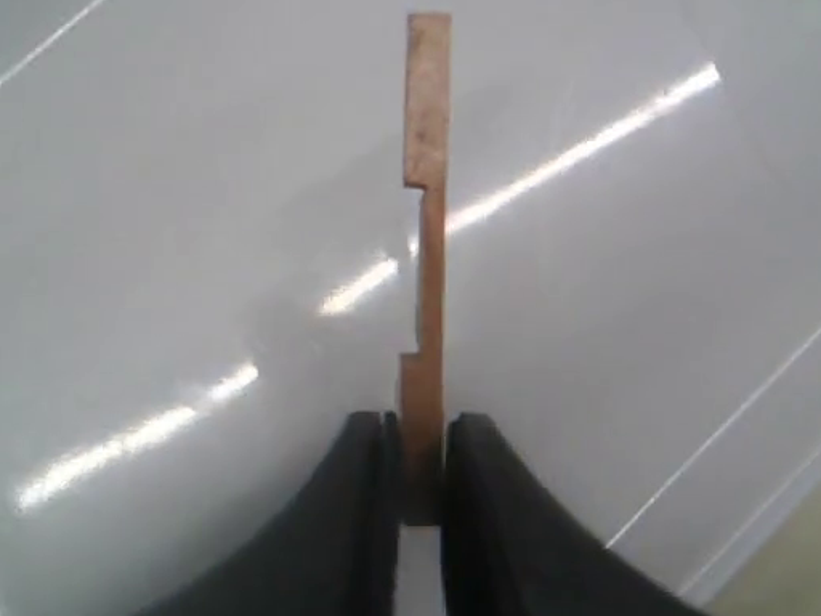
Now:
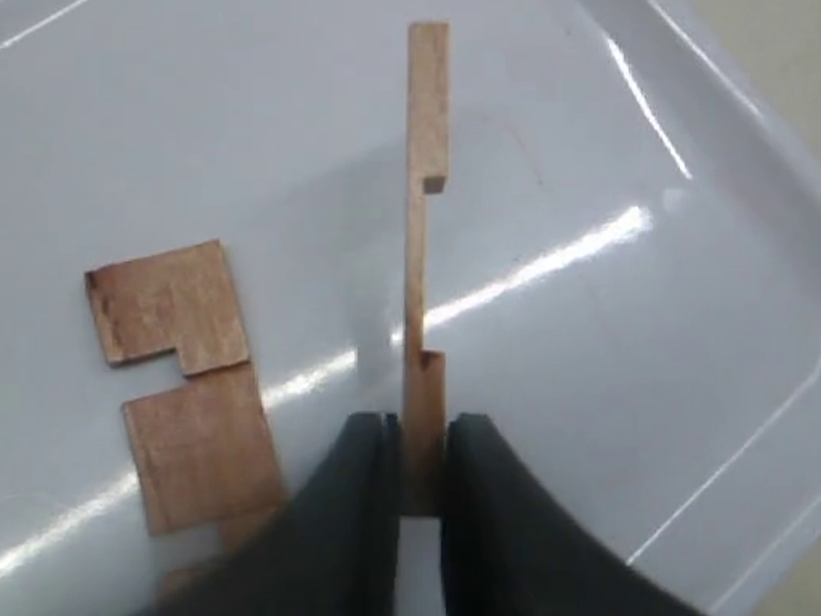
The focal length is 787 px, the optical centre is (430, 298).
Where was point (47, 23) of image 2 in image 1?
out of view
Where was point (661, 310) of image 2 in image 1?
[812, 128]
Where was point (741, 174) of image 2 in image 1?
out of view
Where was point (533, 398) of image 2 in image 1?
[693, 218]
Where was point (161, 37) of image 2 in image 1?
out of view
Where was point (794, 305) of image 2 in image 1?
out of view
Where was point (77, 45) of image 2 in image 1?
out of view
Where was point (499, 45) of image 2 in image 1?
out of view
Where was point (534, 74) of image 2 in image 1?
out of view
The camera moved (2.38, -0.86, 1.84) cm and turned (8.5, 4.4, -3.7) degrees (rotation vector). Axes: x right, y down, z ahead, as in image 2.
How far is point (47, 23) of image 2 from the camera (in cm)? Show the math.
Same point in image 1: out of view, so can't triangulate
Depth by eye ≈ 16.2 cm
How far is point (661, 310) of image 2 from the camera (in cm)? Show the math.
Same point in image 1: (812, 128)
Lens distortion: small
Corrected for the turn = (812, 128) rotated by (-8.5, -4.4, 3.7) degrees = (740, 272)
Parallax in x = 740 − 661 = 79 px
Pixels from centre = 740 − 430 = 310 px
Depth = (focal length × move right − pixels from centre × move ahead) / parallax = (787 × 2.38 − 310 × 1.84) / 79 = (1873.06 − 570.4) / 79 = 1302.66 / 79 = 16.5 cm
